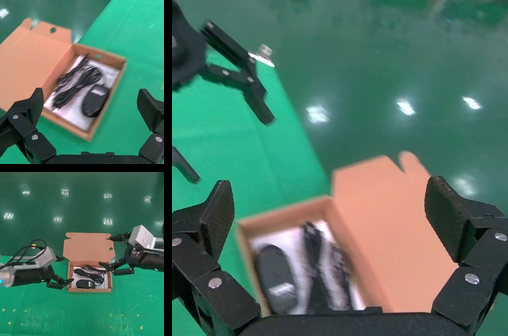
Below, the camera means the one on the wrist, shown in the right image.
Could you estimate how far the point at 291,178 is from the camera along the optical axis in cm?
63.4

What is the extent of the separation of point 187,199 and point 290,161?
0.230 m

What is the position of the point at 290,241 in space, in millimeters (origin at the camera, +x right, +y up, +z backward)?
(-90, -132, -540)

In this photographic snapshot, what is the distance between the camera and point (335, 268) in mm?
538

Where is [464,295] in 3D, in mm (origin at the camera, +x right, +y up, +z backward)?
(31, -32, -79)

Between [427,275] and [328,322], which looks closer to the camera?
[328,322]

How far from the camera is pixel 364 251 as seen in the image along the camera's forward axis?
1.645ft

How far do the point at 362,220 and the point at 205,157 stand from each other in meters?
0.330

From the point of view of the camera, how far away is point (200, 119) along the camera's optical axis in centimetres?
64.6

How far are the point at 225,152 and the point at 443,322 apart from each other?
60.8 cm

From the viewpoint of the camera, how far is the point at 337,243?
0.568 m

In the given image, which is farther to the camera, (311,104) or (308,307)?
(311,104)

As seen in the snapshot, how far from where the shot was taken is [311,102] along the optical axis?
2.712 ft

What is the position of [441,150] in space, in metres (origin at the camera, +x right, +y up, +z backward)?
(0.282, 0.050, -0.891)

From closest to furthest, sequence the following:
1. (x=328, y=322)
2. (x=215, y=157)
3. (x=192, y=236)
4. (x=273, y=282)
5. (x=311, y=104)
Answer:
(x=328, y=322) < (x=192, y=236) < (x=273, y=282) < (x=215, y=157) < (x=311, y=104)

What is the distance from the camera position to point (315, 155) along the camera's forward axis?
703 mm

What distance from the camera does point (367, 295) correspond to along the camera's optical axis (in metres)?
0.507

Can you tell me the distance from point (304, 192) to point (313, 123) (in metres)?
0.221

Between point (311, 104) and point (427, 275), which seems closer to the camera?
point (427, 275)

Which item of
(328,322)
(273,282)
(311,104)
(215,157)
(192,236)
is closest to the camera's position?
(328,322)

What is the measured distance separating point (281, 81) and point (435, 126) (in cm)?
48.5

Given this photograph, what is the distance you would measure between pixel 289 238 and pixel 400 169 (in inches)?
10.42

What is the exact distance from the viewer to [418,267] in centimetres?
50.9
